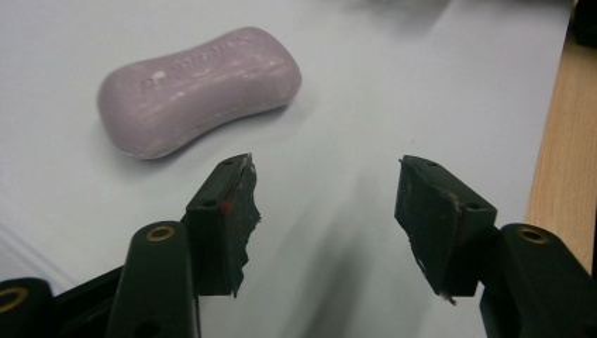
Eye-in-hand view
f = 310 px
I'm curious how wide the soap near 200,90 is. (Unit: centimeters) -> 3.9 centimeters
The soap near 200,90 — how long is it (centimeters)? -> 9.0 centimeters
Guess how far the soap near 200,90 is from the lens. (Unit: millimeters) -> 133 millimeters
